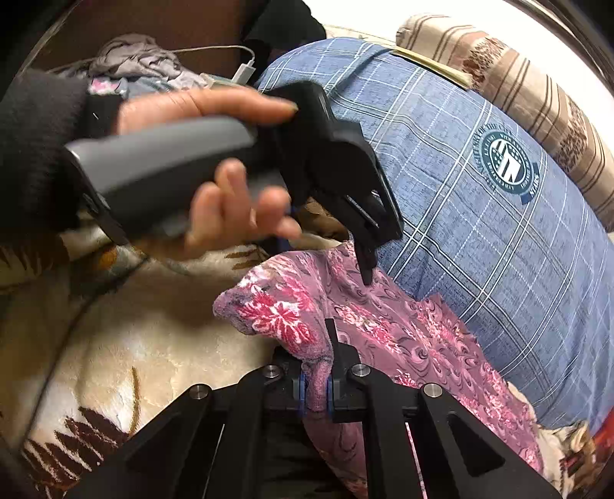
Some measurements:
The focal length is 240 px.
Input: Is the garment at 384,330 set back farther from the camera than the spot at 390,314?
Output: No.
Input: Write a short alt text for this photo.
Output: A black gripper holds a fold of floral fabric while a hand with a grey and black handheld device reaches in from the left.
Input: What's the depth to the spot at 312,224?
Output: 11.9 inches.
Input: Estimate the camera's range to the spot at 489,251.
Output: 11.4 inches.
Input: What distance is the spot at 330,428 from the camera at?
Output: 3.5 inches.
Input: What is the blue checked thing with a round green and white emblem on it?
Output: It is a piece of checked fabric, apparently a garment or cloth item with a round logo bearing a letter.
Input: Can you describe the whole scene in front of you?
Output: Your black gripper jaws are closed around part of a pinkish-purple floral cloth. A person's hand comes in from the left, holding a grey and black device over the cloth. Behind them are a blue checked fabric, a striped brown and beige fabric, and a cream surface with dark leaf-like patterns.
